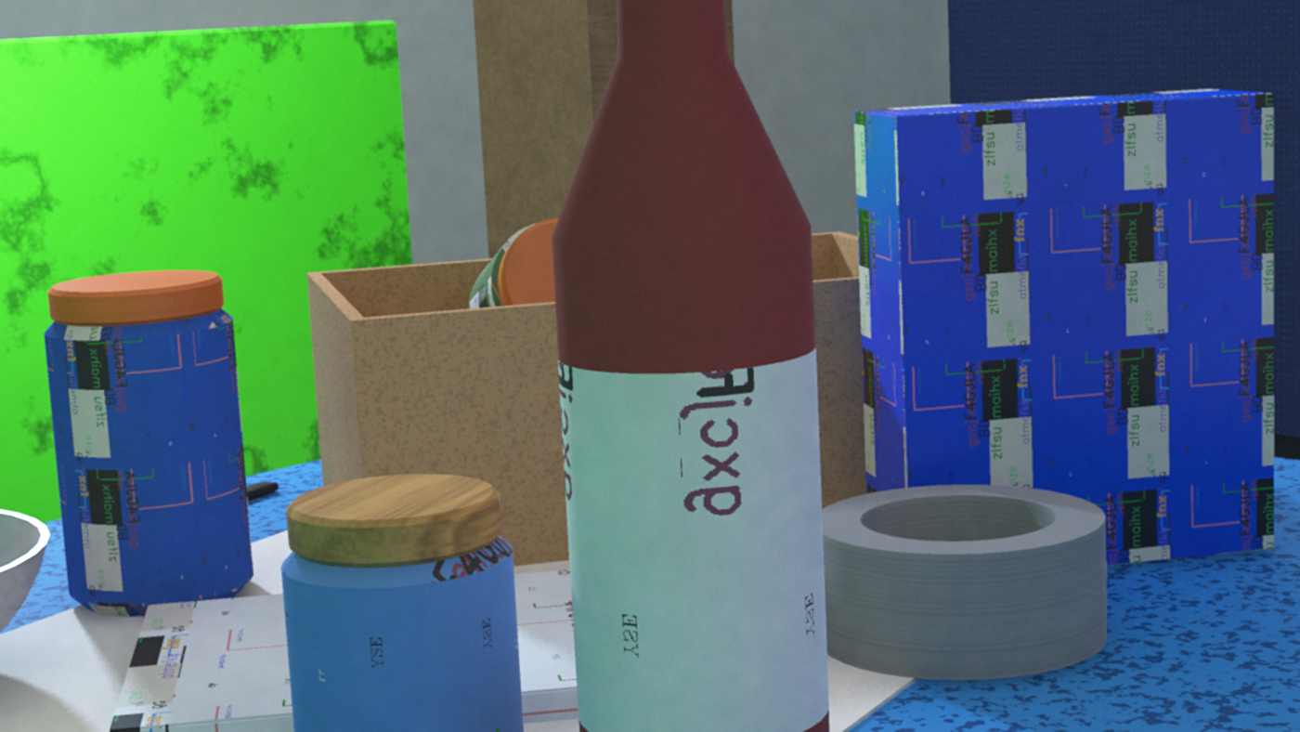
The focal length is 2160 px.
- Tell me whether the box at 1076,308 is closer to the camera than the jar at 401,607. Answer yes or no.
- no
- Depth estimate for the point at 747,654, please. [millimeters] Roughly is fine.
- I'd say 617 mm.
- What distance separates the point at 855,329 from the camera in millimeters? Roughly is fine.
- Its depth is about 1019 mm.
